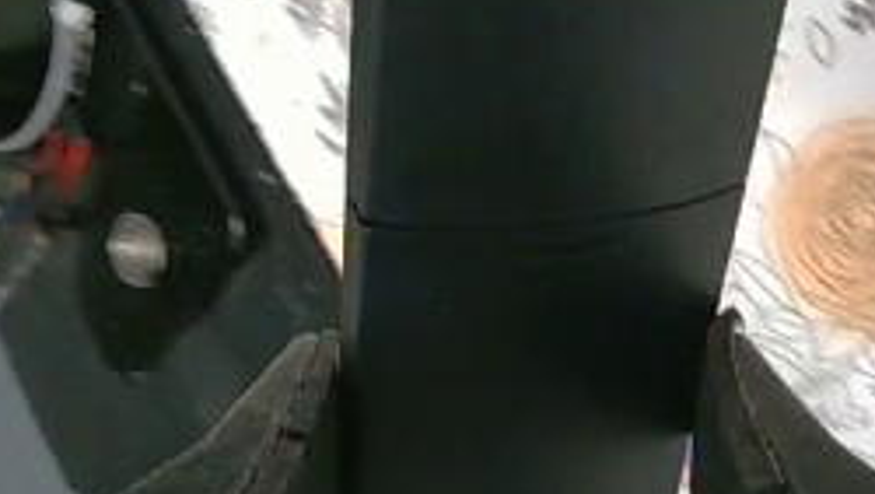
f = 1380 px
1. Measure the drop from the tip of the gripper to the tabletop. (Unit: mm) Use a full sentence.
The tool tip's height over the tabletop is 125mm.
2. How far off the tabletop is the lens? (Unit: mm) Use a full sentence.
The camera is 246mm above the tabletop.
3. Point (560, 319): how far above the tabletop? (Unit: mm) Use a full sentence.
Relative to the tabletop, the height of point (560, 319) is 139mm.
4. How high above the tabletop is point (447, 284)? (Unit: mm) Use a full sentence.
Point (447, 284) is 149mm above the tabletop.
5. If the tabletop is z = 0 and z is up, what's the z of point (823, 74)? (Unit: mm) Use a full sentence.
Measured up from the tabletop, point (823, 74) is at 0mm.
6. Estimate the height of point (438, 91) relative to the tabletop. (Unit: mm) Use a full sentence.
Measured up from the tabletop, point (438, 91) is at 157mm.
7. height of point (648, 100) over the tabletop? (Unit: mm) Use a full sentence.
Relative to the tabletop, the height of point (648, 100) is 142mm.
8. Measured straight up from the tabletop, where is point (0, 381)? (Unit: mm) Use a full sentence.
Measured up from the tabletop, point (0, 381) is at 0mm.
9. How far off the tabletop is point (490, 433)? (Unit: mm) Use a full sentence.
Relative to the tabletop, the height of point (490, 433) is 139mm.
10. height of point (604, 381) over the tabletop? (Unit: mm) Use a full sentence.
Measured up from the tabletop, point (604, 381) is at 132mm.
